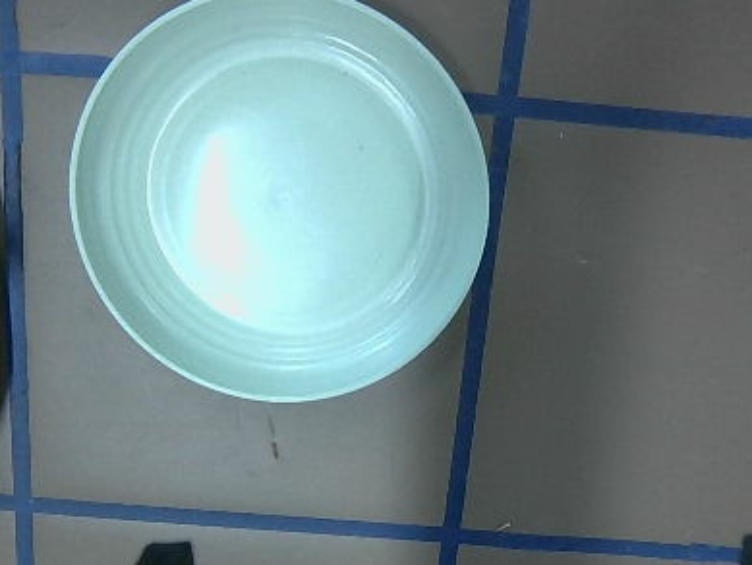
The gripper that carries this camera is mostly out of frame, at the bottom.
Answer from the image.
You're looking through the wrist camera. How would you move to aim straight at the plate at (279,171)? 78 millimeters left / 59 millimeters up.
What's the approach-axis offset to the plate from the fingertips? About 302 millimeters.
